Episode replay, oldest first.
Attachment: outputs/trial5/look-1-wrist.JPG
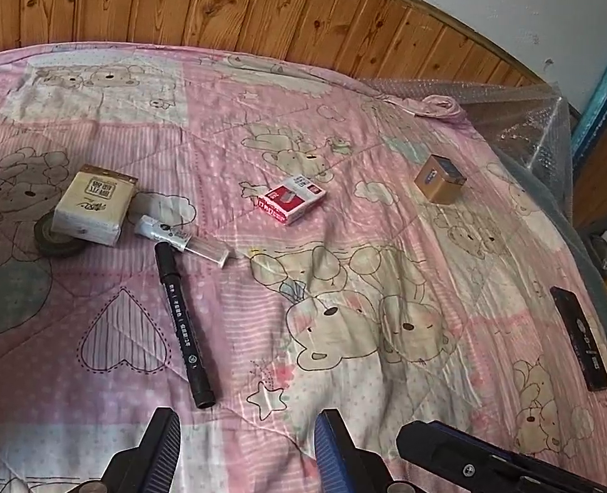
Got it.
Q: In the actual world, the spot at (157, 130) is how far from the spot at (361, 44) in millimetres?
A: approx. 453 mm
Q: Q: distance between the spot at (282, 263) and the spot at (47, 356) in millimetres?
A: approx. 205 mm
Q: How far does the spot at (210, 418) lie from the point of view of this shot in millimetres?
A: approx. 222 mm
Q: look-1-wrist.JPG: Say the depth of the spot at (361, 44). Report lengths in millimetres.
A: approx. 658 mm
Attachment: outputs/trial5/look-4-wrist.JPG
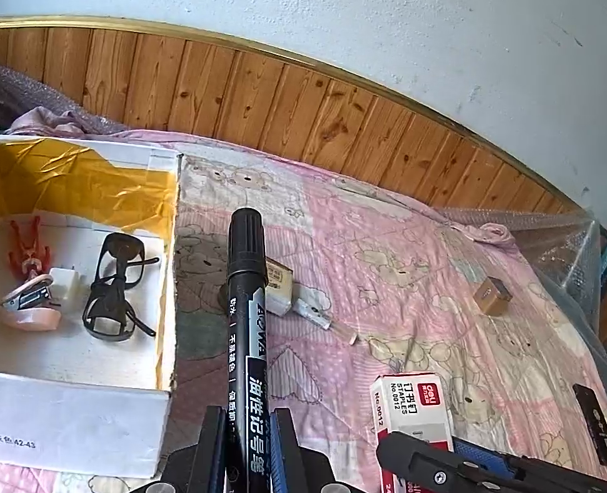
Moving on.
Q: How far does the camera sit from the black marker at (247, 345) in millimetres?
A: approx. 123 mm
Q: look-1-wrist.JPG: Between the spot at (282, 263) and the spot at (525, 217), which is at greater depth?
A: the spot at (525, 217)
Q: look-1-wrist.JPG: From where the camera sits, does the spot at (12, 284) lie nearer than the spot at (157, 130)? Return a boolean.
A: true
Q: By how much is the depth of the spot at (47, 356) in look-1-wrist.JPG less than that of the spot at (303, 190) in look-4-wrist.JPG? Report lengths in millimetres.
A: 525 mm
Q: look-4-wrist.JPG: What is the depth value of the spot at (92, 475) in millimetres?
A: approx. 209 mm
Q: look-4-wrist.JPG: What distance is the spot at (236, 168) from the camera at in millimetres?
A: approx. 707 mm
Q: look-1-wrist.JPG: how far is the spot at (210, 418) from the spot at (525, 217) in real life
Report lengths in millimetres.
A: approx. 661 mm
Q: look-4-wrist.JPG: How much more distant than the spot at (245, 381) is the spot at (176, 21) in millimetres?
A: approx. 482 mm
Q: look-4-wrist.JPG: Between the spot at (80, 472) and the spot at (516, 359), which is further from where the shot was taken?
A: the spot at (516, 359)
